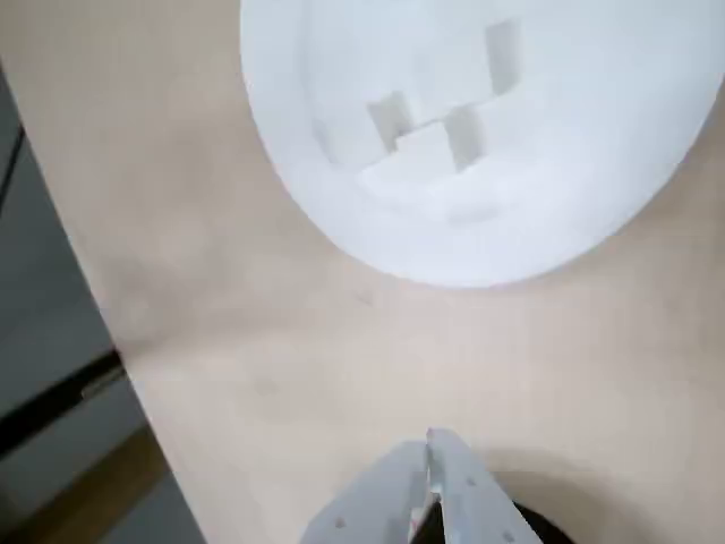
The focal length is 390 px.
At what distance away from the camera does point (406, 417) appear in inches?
10.10

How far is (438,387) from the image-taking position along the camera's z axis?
23.6cm

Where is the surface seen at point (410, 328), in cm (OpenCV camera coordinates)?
(4.7, 1.8, 23.0)

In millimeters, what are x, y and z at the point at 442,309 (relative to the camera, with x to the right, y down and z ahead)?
(61, 7, 216)

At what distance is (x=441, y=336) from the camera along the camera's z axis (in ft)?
0.727

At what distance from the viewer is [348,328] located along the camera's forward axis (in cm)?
24.9

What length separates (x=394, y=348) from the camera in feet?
0.787

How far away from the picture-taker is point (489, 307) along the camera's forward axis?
20.0 cm

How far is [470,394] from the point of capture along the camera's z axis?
227mm

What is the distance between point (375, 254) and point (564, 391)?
4.65 inches

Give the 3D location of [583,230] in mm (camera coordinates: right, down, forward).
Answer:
(100, -27, 157)

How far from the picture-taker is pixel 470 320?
209 mm

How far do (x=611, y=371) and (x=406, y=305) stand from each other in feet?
0.333

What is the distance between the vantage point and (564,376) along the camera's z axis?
19.6 centimetres

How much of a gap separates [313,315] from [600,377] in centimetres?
15.9
